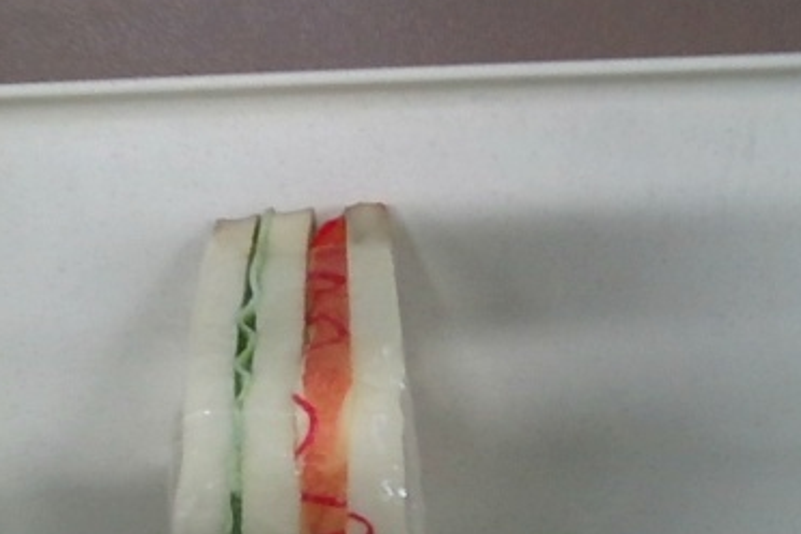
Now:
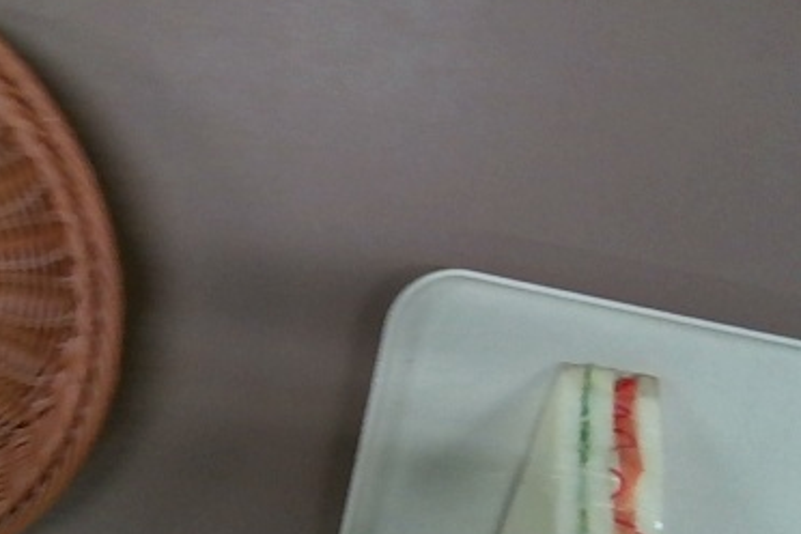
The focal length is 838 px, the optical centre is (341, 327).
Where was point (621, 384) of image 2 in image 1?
[320, 232]
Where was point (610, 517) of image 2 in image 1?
[293, 494]
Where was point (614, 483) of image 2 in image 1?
[300, 423]
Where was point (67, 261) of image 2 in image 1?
out of view
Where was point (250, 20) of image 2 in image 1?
out of view
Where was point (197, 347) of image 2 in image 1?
out of view
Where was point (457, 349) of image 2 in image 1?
[22, 244]
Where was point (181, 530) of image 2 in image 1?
out of view
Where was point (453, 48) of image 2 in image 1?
out of view
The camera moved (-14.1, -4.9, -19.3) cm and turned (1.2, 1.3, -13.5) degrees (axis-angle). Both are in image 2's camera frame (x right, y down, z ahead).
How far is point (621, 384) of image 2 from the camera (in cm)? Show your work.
In image 1: (320, 232)
Lens distortion: small
With the camera's turn undone = (320, 232) rotated by (-1.2, -1.3, 13.5) degrees = (322, 245)
Disparity in x = 322 − 621 = -299 px
Pixels from centre = 322 − 341 = -19 px
Depth = (focal length × move right − pixels from centre × move ahead) / disparity = (838 × (-14.1) − (-19) × (-19.3)) / (-299) = (-11815.8 − 366.7) / (-299) = -12182.5 / (-299) = 40.7 cm
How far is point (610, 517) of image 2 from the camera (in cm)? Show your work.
In image 1: (293, 494)
Lens distortion: small
With the camera's turn undone = (293, 494) rotated by (-1.2, -1.3, 13.5) degrees = (234, 494)
Disparity in x = 234 − 610 = -376 px
Pixels from centre = 234 − 341 = -107 px
Depth = (focal length × move right − pixels from centre × move ahead) / disparity = (838 × (-14.1) − (-107) × (-19.3)) / (-376) = (-11815.8 − 2065.1) / (-376) = -13880.9 / (-376) = 36.9 cm
